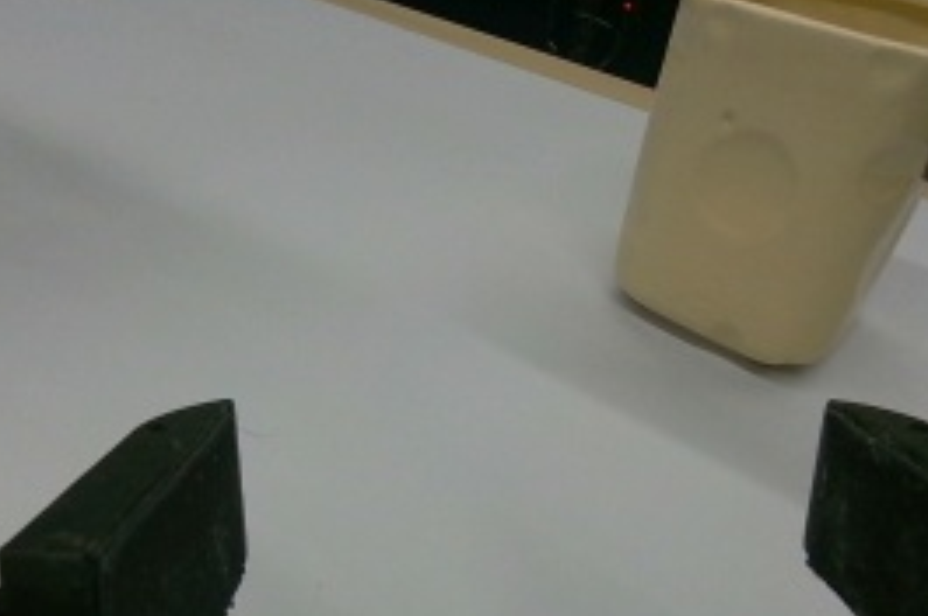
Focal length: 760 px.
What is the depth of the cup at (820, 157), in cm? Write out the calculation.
Real span: about 8.5 cm
Edges: (659, 77), (916, 205)
Span in pixels = sqrt((916 - 659)^2 + (205 - 77)^2) = 287 px
Distance = focal length * real span / span in pixels = 760 * 8.5 / 287 = 22.5 cm
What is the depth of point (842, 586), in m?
0.093
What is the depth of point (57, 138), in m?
0.345
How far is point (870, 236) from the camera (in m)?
0.222
